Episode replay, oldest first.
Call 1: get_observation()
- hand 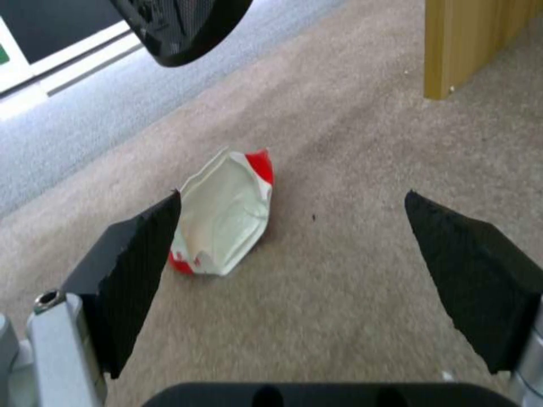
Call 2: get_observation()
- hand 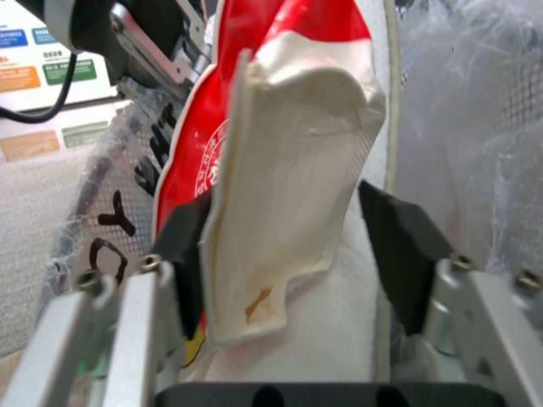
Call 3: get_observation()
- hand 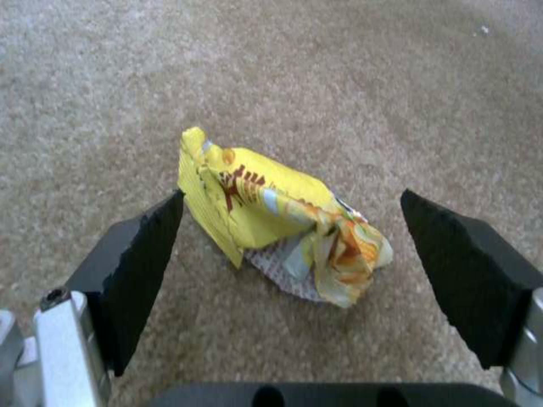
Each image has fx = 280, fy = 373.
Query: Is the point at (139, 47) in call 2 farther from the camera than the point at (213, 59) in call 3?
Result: No
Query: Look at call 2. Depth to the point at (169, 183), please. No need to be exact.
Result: 16cm
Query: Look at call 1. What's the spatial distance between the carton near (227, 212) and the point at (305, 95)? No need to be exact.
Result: 31cm
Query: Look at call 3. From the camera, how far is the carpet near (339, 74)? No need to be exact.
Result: 25cm
